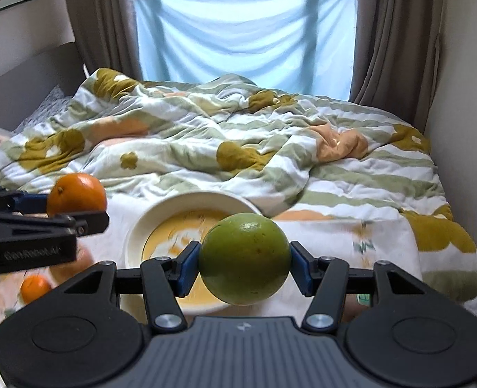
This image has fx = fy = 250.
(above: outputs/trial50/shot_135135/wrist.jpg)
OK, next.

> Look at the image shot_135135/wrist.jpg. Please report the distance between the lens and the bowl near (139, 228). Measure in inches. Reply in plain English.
The depth is 13.9 in.
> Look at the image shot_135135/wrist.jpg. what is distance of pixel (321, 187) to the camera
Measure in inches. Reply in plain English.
Around 28.7 in.
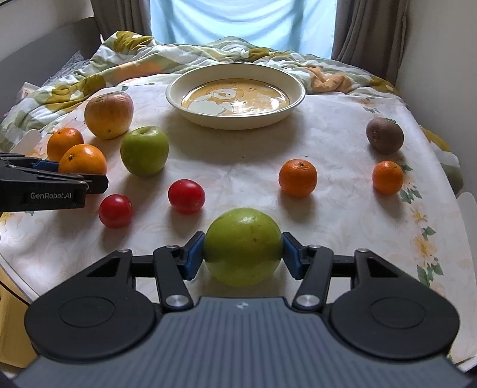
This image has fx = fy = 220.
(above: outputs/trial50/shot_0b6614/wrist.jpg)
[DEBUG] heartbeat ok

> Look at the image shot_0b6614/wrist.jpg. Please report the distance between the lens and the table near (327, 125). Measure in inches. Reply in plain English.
Close to 11.2 in.
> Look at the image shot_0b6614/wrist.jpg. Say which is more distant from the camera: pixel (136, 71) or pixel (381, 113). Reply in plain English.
pixel (136, 71)
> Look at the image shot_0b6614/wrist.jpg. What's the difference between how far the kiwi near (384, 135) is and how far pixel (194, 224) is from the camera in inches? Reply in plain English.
About 1.9 in.
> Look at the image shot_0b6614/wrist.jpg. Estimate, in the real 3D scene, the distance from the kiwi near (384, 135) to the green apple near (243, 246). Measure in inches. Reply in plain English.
Approximately 9.2 in.
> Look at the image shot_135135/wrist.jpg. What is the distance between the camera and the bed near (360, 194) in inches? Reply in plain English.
Roughly 27.1 in.
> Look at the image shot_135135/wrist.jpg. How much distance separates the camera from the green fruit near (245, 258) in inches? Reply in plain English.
I'd say 4.4 in.
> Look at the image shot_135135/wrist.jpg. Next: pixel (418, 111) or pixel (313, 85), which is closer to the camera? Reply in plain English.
Pixel (418, 111) sits closer.
